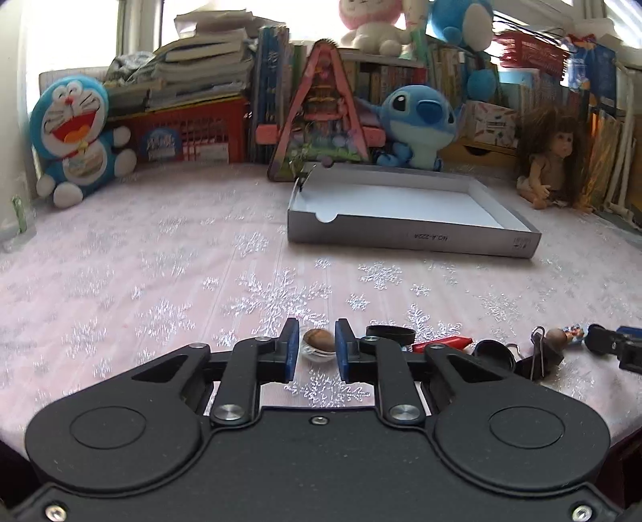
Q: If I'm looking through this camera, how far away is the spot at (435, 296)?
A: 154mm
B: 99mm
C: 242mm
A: C: 242mm
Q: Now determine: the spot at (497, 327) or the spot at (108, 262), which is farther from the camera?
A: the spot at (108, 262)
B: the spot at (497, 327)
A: A: the spot at (108, 262)
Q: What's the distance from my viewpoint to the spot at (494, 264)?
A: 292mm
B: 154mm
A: A: 292mm
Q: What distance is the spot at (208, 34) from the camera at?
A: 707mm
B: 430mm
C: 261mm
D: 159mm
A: B: 430mm
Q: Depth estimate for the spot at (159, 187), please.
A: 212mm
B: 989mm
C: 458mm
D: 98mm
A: C: 458mm
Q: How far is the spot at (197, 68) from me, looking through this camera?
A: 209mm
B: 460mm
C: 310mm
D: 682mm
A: B: 460mm
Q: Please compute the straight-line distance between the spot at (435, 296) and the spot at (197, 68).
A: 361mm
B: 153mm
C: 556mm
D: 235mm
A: C: 556mm
